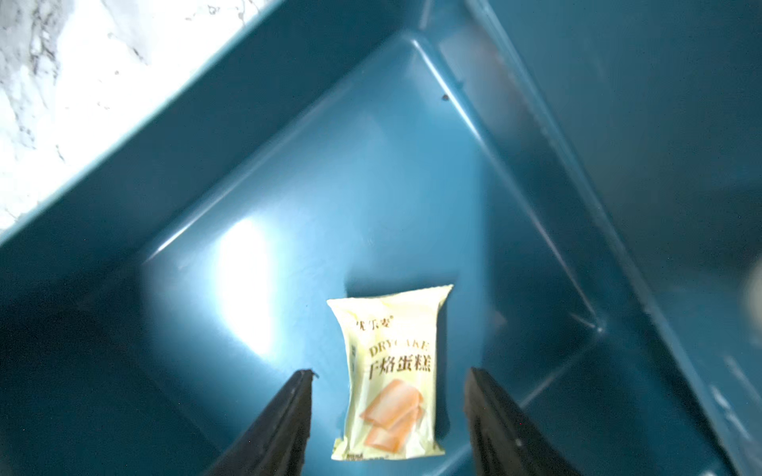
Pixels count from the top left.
The approach-axis offset between the TCP and the pale yellow cookie packet is 34 millimetres.
